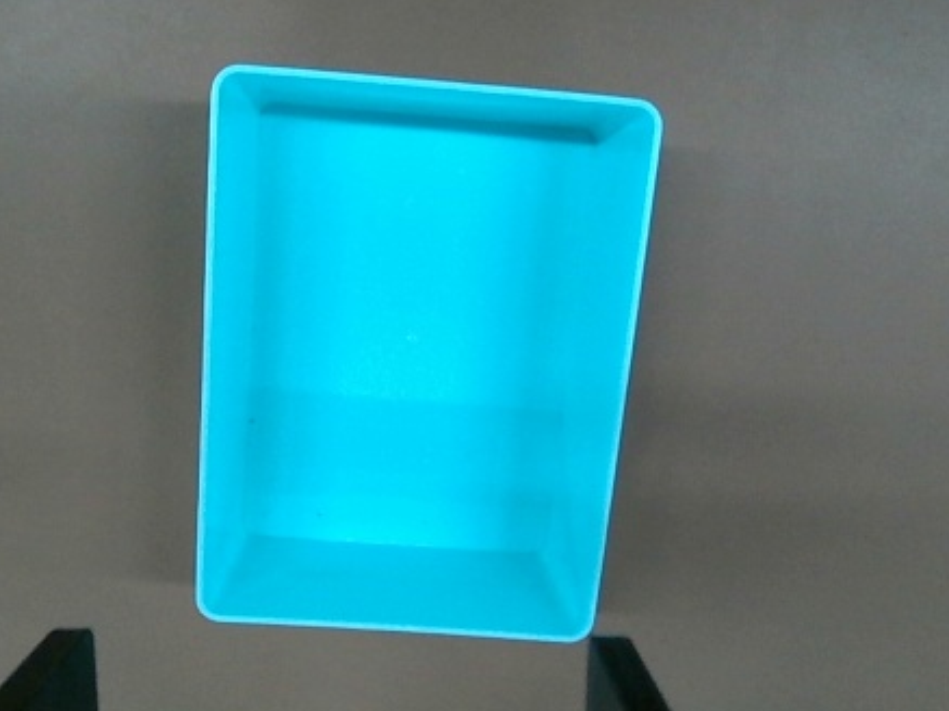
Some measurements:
Along the line the hand is pointing, how far ahead of the fingertips does the bin at pixel (224, 367) lie (centimetres)? Format: JSON
=> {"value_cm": 34}
